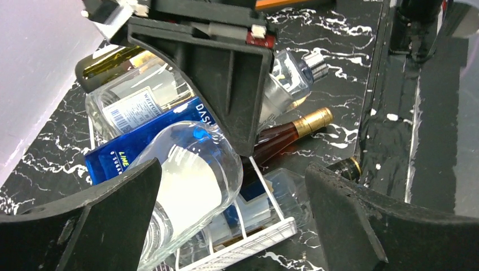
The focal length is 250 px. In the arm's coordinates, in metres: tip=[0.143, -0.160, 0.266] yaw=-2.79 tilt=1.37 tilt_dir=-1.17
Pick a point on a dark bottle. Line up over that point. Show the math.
Dark bottle: at (280, 135)
Spot straight below the gripper: (265, 216)
Error right in the picture ≈ 0.026 m
Error up in the picture ≈ 0.125 m
Picture right, in the arm's axes = (cos(yaw), sin(yaw)) = (cos(-2.79), sin(-2.79)) = (-0.939, -0.344)
Picture up, in the arm's axes = (-sin(yaw), cos(yaw)) = (0.344, -0.939)
Move = error right × picture right + error up × picture up = 0.026 × (-0.939, -0.344) + 0.125 × (0.344, -0.939) = (0.019, -0.126) m
New position = tip + move = (0.143, -0.160) + (0.019, -0.126) = (0.162, -0.286) m
Length of the move = √(0.019² + (-0.126)²) = 0.127 m
Lined up already (within 0.02 m)? 0.127 ≥ 0.02, so no
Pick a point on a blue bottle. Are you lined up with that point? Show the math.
Blue bottle: at (108, 159)
Spot straight below the gripper: (265, 216)
Error right in the picture ≈ -0.169 m
Error up in the picture ≈ 0.056 m
Picture right, in the arm's axes = (cos(yaw), sin(yaw)) = (cos(-2.79), sin(-2.79)) = (-0.939, -0.344)
Picture up, in the arm's axes = (-sin(yaw), cos(yaw)) = (0.344, -0.939)
Move = error right × picture right + error up × picture up = -0.169 × (-0.939, -0.344) + 0.056 × (0.344, -0.939) = (0.178, 0.006) m
New position = tip + move = (0.143, -0.160) + (0.178, 0.006) = (0.321, -0.154) m
Length of the move = √(0.178² + 0.006²) = 0.178 m
Lined up (within 0.02 m)? 0.178 ≥ 0.02, so no
